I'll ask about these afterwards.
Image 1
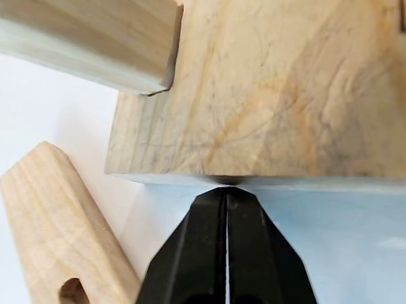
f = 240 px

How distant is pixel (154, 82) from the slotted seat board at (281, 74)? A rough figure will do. 2 inches
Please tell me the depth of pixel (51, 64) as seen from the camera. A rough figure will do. 3 inches
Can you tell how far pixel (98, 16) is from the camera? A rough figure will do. 3 inches
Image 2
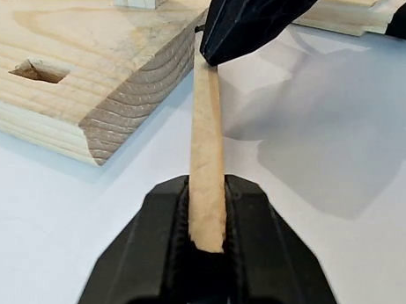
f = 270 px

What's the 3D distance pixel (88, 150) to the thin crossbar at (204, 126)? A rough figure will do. 2 inches
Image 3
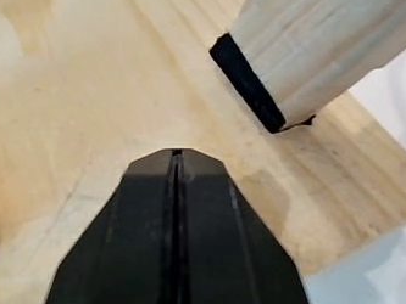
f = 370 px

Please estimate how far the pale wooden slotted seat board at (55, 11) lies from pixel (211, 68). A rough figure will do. 3 inches
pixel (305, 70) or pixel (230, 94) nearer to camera Pixel (305, 70)
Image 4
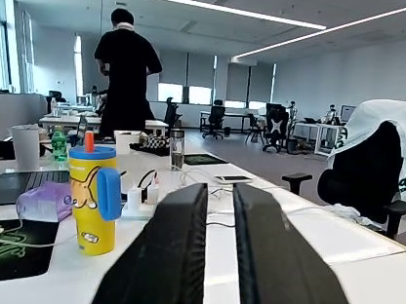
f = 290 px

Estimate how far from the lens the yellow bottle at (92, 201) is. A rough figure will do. 22 inches
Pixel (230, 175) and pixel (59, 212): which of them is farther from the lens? Pixel (230, 175)
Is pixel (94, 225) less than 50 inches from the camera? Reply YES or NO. YES
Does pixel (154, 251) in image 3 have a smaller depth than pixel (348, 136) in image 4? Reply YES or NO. YES
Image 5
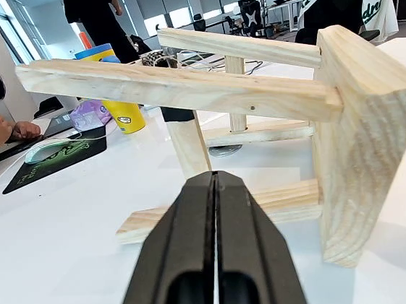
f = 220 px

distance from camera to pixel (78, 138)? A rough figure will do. 28 inches
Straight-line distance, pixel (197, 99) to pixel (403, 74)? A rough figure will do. 4 inches
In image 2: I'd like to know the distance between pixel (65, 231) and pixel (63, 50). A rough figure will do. 4 inches
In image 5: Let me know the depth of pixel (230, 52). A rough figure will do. 10 inches
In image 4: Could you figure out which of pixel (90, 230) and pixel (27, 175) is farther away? Pixel (27, 175)
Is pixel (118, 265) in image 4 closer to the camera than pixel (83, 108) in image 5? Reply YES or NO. YES
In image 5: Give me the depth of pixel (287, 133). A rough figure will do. 12 inches
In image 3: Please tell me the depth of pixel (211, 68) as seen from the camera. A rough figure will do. 5 inches
